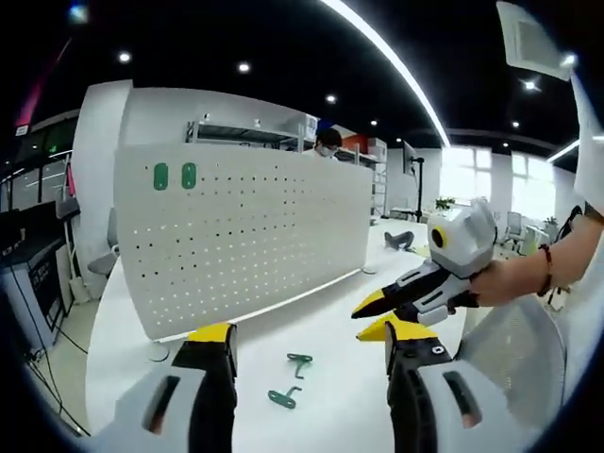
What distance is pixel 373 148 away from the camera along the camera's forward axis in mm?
4605

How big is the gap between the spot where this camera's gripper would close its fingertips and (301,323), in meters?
0.33

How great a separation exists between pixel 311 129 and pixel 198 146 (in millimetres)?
3020

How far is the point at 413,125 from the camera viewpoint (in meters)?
4.10

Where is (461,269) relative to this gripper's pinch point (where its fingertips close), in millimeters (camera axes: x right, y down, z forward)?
(160, -12, 31)

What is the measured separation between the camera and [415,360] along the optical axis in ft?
0.20

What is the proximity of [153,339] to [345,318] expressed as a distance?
0.43 meters

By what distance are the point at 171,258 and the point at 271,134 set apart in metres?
2.62

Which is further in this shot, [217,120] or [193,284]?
[217,120]

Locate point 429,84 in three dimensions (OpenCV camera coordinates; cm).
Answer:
(206.4, -246.5, 217.9)

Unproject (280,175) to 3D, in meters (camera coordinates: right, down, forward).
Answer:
(-0.057, -0.120, 0.415)

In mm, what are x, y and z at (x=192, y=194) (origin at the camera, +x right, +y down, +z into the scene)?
(-198, -62, 299)

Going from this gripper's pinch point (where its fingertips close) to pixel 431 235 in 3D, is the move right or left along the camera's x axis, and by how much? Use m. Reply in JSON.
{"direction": "right", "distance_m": 0.143}

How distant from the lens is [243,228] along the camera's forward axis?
1.244ft

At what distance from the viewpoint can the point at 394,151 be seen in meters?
5.19

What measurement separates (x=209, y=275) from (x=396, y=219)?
6.739ft

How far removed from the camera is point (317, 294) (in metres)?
0.54

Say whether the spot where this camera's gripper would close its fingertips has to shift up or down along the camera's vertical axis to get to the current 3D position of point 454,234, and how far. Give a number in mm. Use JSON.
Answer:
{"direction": "up", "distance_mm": 47}

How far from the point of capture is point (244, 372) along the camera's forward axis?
0.858ft

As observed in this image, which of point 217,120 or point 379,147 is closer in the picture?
point 217,120

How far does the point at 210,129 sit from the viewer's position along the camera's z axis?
77.89 inches

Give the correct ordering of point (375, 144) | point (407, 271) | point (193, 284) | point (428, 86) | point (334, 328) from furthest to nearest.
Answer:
point (375, 144) → point (428, 86) → point (407, 271) → point (334, 328) → point (193, 284)

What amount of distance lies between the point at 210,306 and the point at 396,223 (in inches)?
71.98

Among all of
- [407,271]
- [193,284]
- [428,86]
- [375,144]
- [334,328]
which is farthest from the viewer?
[375,144]

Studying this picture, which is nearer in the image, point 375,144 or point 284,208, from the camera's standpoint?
point 284,208

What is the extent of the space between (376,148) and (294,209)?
4905 mm

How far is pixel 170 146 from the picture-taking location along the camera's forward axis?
0.25 metres
